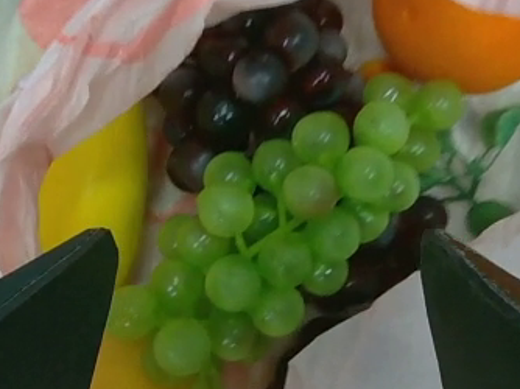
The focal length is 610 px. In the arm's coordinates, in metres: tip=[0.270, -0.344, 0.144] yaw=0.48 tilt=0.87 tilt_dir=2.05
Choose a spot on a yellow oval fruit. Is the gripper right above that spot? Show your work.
Yellow oval fruit: at (95, 199)
Spot straight below the gripper: (273, 217)
Gap right in the picture ~ -0.065 m
Gap up in the picture ~ 0.005 m
Picture right, in the arm's axes = (cos(yaw), sin(yaw)) = (cos(0.48), sin(0.48)) = (0.887, 0.462)
Picture up, in the arm's axes = (-sin(yaw), cos(yaw)) = (-0.462, 0.887)
Move = gap right * picture right + gap up * picture up = -0.065 * (0.887, 0.462) + 0.005 * (-0.462, 0.887) = (-0.060, -0.026) m
New position = tip + move = (0.270, -0.344) + (-0.060, -0.026) = (0.210, -0.370) m
Distance to move = sqrt((-0.060)**2 + (-0.026)**2) = 0.065 m
Lined up (within 0.02 m)? 0.065 >= 0.02, so no
